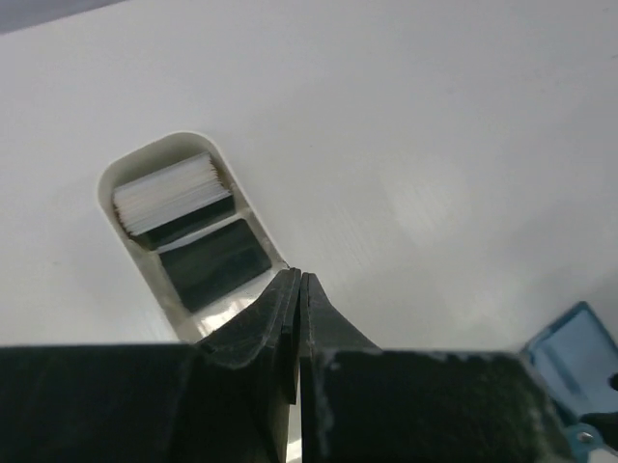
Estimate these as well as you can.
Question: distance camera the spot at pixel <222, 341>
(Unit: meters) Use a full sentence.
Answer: The z-distance from the camera to the spot at pixel <222, 341> is 0.079 m.

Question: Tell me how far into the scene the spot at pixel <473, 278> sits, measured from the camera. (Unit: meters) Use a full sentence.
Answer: Along the camera's viewing axis, the spot at pixel <473, 278> is 0.396 m out.

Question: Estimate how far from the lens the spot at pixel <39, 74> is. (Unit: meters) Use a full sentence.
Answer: Seen from the camera, the spot at pixel <39, 74> lies at a depth of 0.378 m.

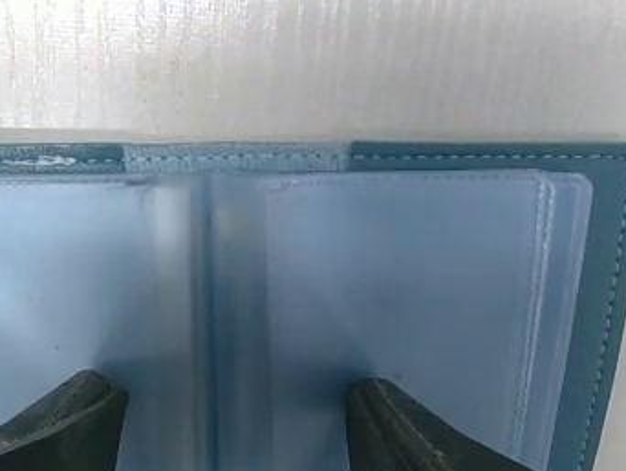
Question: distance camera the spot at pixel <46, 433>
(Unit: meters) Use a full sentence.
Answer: The z-distance from the camera to the spot at pixel <46, 433> is 0.098 m.

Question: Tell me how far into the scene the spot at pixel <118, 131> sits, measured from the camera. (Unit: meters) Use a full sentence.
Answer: Along the camera's viewing axis, the spot at pixel <118, 131> is 0.139 m out.

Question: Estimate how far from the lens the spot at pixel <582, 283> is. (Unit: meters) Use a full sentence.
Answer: Seen from the camera, the spot at pixel <582, 283> lies at a depth of 0.149 m.

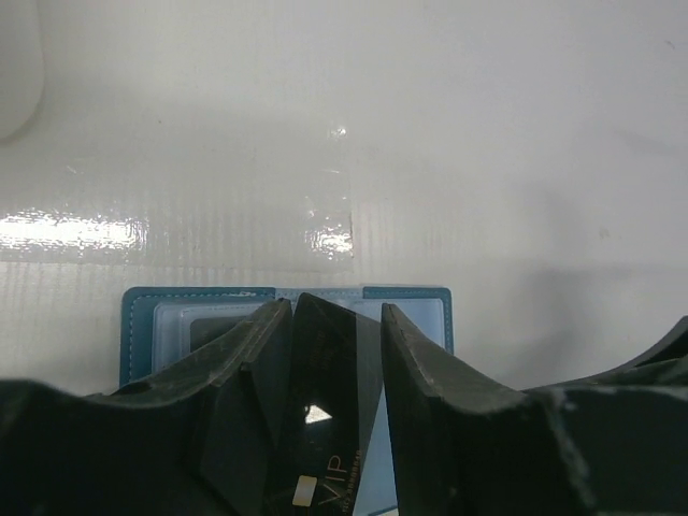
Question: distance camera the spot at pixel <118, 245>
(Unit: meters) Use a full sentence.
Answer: The z-distance from the camera to the spot at pixel <118, 245> is 0.151 m.

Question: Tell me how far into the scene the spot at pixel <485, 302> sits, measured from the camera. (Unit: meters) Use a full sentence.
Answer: Along the camera's viewing axis, the spot at pixel <485, 302> is 0.249 m out.

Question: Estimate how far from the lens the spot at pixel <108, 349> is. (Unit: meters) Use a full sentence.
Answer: Seen from the camera, the spot at pixel <108, 349> lies at a depth of 0.146 m.

